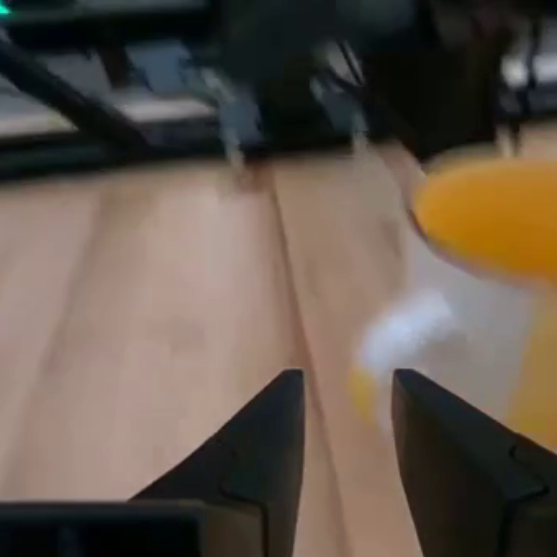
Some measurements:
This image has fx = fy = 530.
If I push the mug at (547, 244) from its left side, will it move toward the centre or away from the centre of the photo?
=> Away from the centre
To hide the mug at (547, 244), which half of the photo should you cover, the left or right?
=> Right
